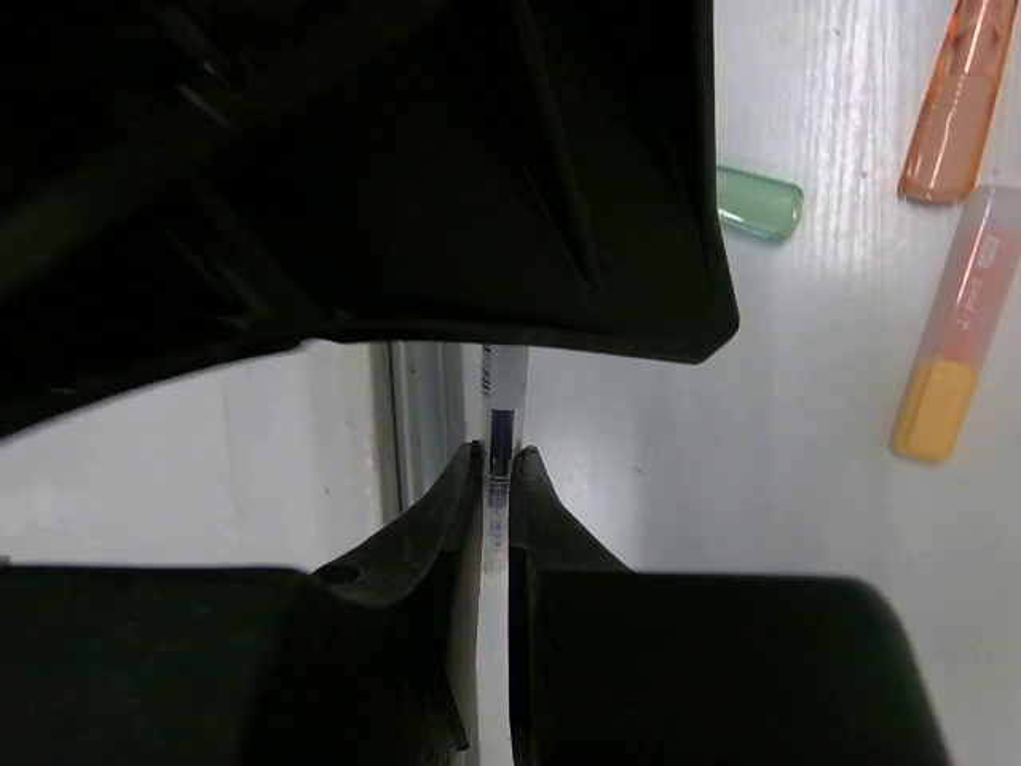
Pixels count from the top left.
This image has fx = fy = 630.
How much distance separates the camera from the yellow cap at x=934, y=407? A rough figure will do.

The depth is 10 in.

